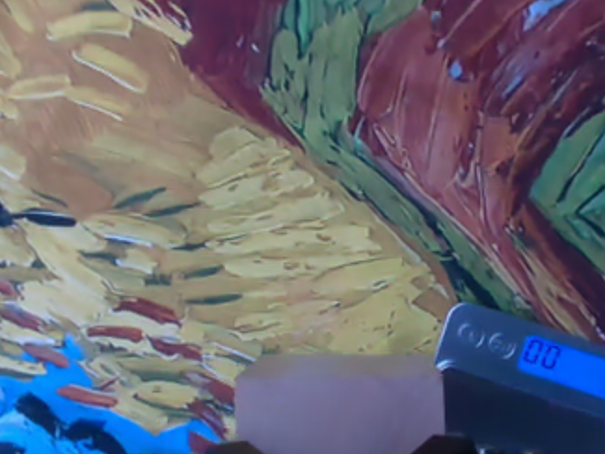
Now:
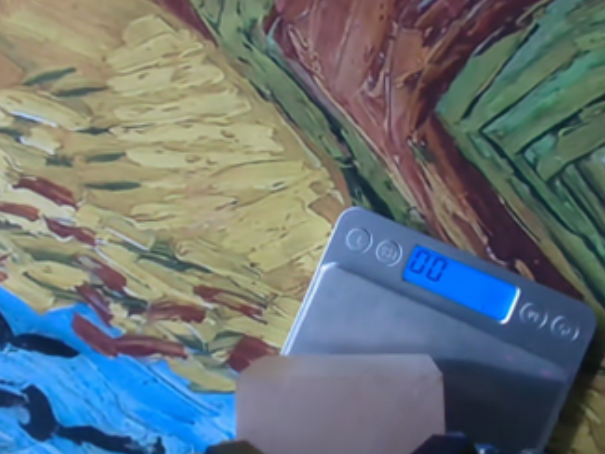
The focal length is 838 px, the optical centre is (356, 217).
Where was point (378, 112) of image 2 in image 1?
[473, 202]
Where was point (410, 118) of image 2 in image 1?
[505, 205]
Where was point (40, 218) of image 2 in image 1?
[143, 339]
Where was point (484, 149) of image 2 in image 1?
[583, 230]
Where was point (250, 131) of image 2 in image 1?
[346, 232]
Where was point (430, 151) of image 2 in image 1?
[529, 237]
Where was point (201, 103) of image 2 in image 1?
[295, 209]
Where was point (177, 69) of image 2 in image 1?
[267, 178]
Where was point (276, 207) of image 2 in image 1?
[380, 306]
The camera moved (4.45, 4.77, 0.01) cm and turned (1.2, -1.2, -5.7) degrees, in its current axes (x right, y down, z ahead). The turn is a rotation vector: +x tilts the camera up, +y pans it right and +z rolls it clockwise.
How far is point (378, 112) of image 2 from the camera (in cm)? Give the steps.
Same point in image 1: (473, 202)
Lens distortion: small
Without the rotation = (473, 202) rotated by (-1.2, 1.2, 5.7) degrees = (491, 232)
Shift in y = 232 - 112 = 120 px
Pixels from centre = 232 - 217 = 15 px
Depth = (focal length * move down - pixels from centre * move ahead) / shift = (838 * 4.77 - 15 * 0.01) / 120 = (3997.26 - 0.15) / 120 = 3997.11 / 120 = 33.3 cm
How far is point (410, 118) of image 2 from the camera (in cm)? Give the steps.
Same point in image 1: (505, 205)
Lens distortion: small
Without the rotation = (505, 205) rotated by (-1.2, 1.2, 5.7) degrees = (523, 238)
Shift in y = 238 - 118 = 120 px
Pixels from centre = 238 - 217 = 21 px
Depth = (focal length * move down - pixels from centre * move ahead) / shift = (838 * 4.77 - 21 * 0.01) / 120 = (3997.26 - 0.21) / 120 = 3997.05 / 120 = 33.3 cm
